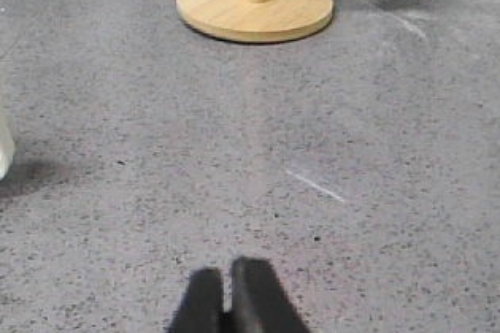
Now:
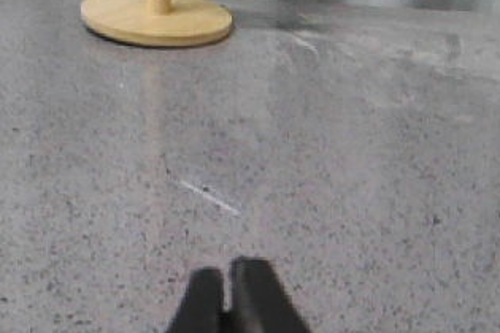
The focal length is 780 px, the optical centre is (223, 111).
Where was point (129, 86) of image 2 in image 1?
[231, 98]
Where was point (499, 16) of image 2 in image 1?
out of view
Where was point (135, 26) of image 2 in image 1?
[233, 20]
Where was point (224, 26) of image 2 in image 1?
[325, 13]
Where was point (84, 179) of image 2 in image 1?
[192, 228]
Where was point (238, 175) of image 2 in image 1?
[350, 218]
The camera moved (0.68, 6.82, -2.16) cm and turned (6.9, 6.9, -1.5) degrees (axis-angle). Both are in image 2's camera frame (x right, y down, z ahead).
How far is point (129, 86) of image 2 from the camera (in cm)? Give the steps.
In image 1: (231, 98)
Lens distortion: small
With the camera's turn undone = (231, 98) rotated by (-6.9, -6.9, 1.5) degrees = (136, 192)
Shift in y = 192 - 86 = 106 px
Pixels from centre = 192 - 111 = 81 px
Depth = (focal length × move down - pixels from centre × move ahead) / shift = (780 × 6.82 - 81 × (-2.16)) / 106 = (5319.6 - (-174.96)) / 106 = 5494.56 / 106 = 51.8 cm
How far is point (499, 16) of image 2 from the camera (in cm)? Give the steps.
In image 1: out of view, so can't triangulate
Depth by eye ≈ 77.3 cm
